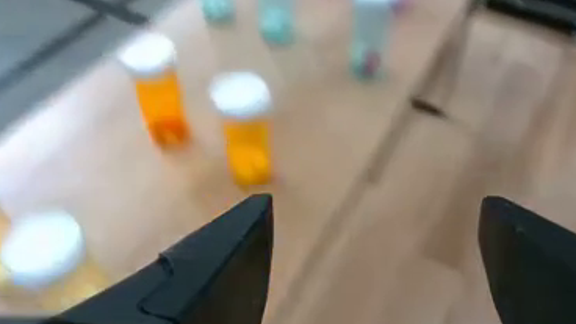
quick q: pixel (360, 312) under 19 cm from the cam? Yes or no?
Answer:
no
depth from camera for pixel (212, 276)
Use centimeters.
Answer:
around 7.1 cm
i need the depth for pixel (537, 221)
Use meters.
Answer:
around 0.088 m
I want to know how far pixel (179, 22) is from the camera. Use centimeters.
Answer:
around 37.9 cm
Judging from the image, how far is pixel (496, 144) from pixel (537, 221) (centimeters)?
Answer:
around 42.8 cm
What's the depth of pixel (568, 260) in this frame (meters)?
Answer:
around 0.073 m
